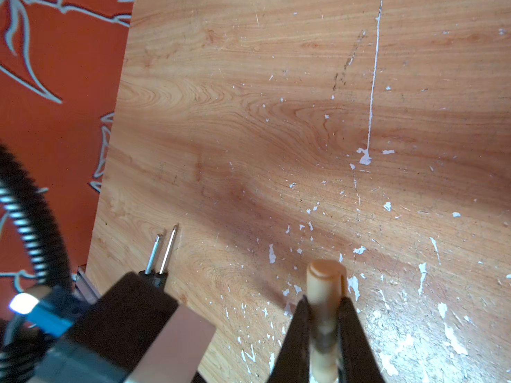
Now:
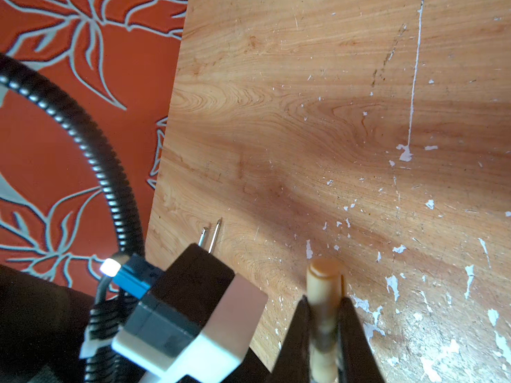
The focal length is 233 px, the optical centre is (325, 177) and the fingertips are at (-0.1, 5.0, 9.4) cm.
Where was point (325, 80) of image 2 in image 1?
[287, 80]
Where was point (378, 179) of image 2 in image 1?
[340, 182]
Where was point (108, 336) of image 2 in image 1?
[19, 382]
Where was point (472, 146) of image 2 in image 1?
[424, 151]
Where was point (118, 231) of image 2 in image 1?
[34, 261]
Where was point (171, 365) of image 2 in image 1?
out of view
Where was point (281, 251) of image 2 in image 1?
[243, 256]
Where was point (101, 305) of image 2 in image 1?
[12, 347]
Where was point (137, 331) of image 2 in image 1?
[52, 379]
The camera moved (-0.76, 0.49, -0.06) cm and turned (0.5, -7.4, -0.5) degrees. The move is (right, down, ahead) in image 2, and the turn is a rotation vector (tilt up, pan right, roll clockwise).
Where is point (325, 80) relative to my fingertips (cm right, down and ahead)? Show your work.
In image 1: (287, 80)
Lens distortion: small
Corrected for the turn = (287, 80) rotated by (-0.5, 7.4, 0.5) degrees = (318, 83)
Parallax in x = 318 - 325 = -7 px, too small to triangulate
Estimated depth: about 26.7 cm
Right of the camera: about 0.0 cm
Down from the camera: about -10.4 cm
From the fingertips = (right, down, depth) - fingertips = (0.0, -10.4, 26.7) - (-0.1, 5.0, 9.4) = (0.1, -15.4, 17.3) cm
Would closing now pinch that exact spot? no
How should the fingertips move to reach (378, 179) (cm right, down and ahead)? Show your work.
In image 1: (340, 182)
Lens distortion: small
Corrected for the turn = (340, 182) rotated by (-0.5, 7.4, 0.5) degrees = (371, 184)
Parallax in x = 371 - 378 = -7 px, too small to triangulate
Estimated depth: about 21.8 cm
Right of the camera = (x - centre x) * depth / focal length = (378 - 325) * 21.8 / 233 = 5.0 cm
Down from the camera = (y - centre y) * depth / focal length = (179 - 177) * 21.8 / 233 = 0.2 cm
From the fingertips = (right, down, depth) - fingertips = (5.0, 0.2, 21.8) - (-0.1, 5.0, 9.4) = (5.1, -4.8, 12.4) cm
Would closing now pinch that exact spot? no
